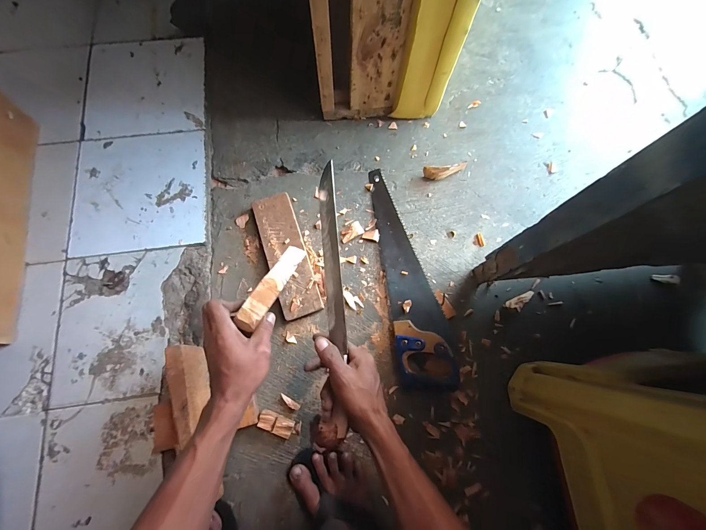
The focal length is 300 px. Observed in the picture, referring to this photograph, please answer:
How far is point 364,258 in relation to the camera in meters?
0.656

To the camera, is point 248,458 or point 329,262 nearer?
point 329,262

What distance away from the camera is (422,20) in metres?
0.537

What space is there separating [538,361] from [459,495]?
0.285 metres

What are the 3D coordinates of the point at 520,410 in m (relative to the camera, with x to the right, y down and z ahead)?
(0.296, 0.257, 0.533)

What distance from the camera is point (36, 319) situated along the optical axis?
59.8 centimetres

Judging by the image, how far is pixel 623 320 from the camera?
23.86 inches

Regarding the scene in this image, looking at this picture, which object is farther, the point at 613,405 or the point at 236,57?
the point at 236,57

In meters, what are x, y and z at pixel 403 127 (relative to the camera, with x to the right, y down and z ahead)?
(0.125, -0.339, 0.741)

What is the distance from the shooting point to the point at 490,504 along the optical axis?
1.877 ft

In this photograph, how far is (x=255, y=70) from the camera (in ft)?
2.632

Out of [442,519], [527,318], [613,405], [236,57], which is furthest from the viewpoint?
[236,57]

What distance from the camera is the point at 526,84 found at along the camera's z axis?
2.551ft

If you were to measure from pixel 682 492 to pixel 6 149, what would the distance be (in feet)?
3.917

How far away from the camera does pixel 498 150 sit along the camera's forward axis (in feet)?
2.377

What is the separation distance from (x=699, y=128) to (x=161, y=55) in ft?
3.371

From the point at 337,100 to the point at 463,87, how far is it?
13.08 inches

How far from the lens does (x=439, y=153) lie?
0.723 metres

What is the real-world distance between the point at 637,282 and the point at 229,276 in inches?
33.81

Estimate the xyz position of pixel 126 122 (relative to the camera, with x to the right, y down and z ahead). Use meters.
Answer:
(-0.543, -0.340, 0.720)

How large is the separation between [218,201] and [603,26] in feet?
3.684

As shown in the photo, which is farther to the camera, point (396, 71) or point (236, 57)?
point (236, 57)

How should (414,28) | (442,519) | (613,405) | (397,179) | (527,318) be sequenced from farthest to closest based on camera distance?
1. (397,179)
2. (527,318)
3. (414,28)
4. (613,405)
5. (442,519)
